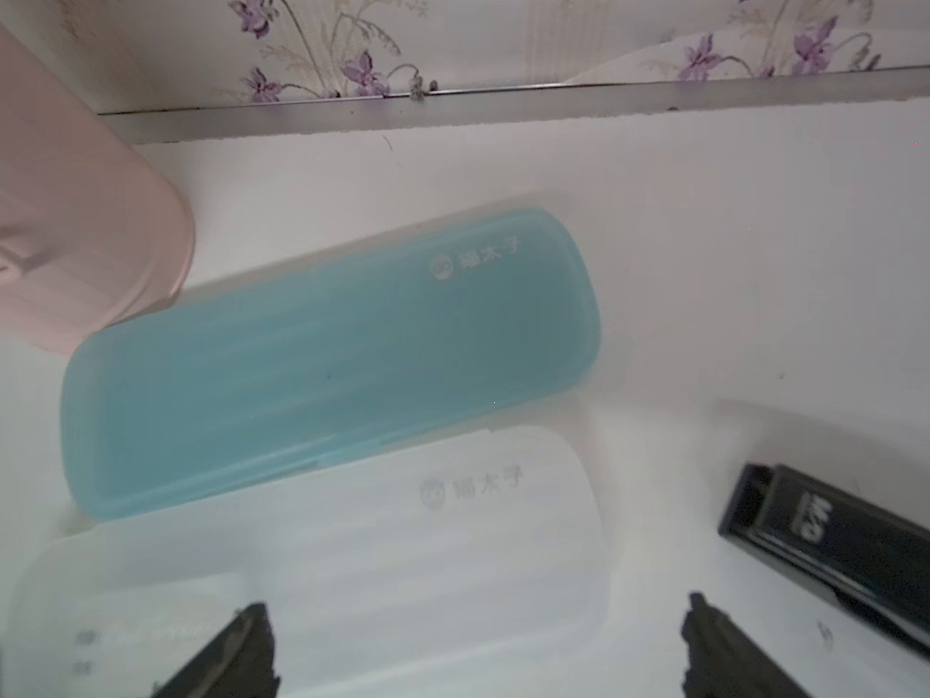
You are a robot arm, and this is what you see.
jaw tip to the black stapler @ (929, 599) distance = 14.6 centimeters
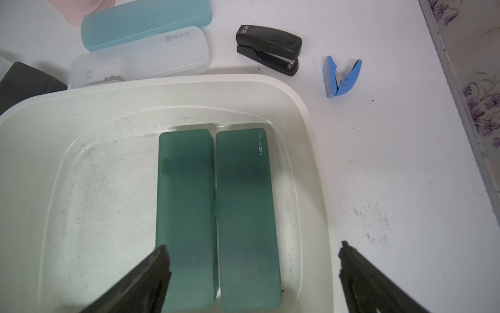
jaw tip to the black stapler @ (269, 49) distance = 26.0 centimeters
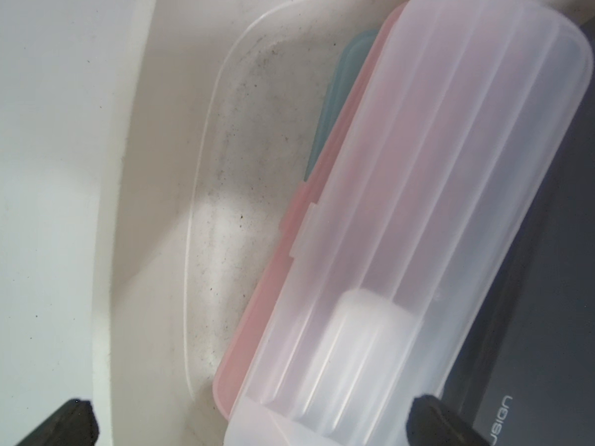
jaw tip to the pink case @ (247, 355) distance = 5.7 centimeters
